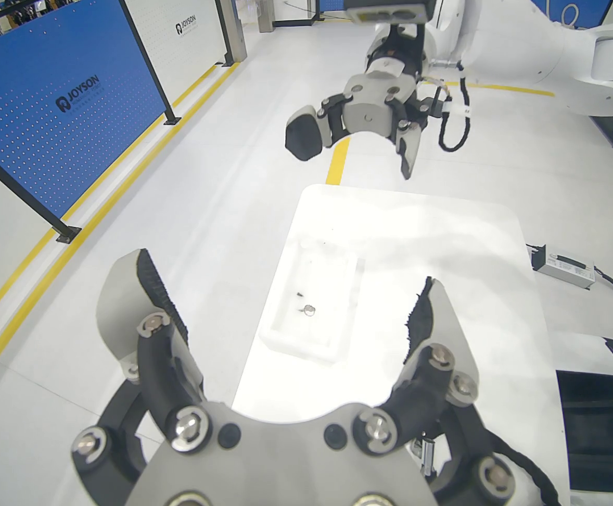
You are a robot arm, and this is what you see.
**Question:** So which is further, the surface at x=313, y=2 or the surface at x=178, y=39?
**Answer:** The surface at x=313, y=2.

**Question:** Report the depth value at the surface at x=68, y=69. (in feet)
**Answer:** Estimated at 4.6 feet.

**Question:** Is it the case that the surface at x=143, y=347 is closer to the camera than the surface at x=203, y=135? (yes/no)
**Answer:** yes

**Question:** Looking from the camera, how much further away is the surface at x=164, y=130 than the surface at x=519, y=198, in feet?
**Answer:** Just about 2.3 feet.

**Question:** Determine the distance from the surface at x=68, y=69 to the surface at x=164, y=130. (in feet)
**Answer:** My estimate is 3.1 feet.

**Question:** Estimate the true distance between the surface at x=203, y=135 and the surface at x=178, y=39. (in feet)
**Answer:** It comes to 3.5 feet.

